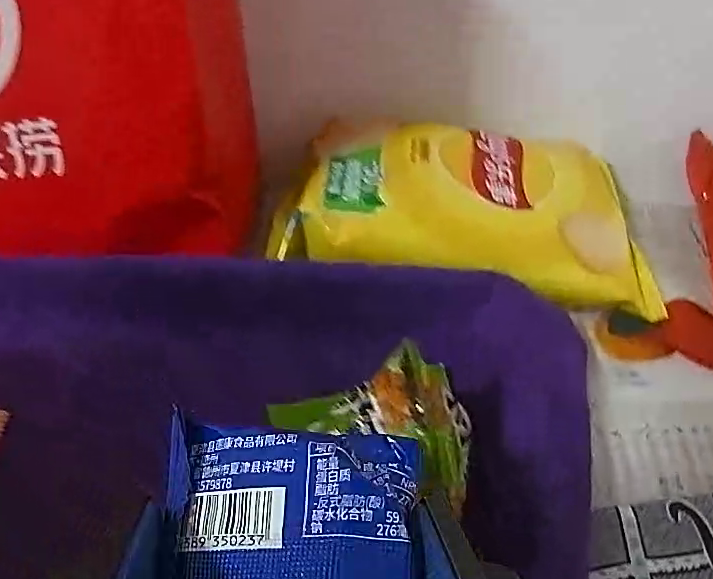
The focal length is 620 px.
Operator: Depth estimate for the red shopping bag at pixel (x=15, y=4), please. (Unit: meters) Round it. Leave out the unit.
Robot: 0.19
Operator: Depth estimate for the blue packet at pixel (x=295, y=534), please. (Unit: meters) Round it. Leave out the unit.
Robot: 0.10
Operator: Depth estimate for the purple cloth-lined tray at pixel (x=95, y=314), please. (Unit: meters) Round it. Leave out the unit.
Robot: 0.27
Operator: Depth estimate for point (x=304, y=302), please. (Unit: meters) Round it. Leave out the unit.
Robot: 0.26
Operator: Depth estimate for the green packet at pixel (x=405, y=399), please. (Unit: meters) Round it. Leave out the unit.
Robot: 0.18
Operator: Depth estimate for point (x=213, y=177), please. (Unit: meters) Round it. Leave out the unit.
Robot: 0.25
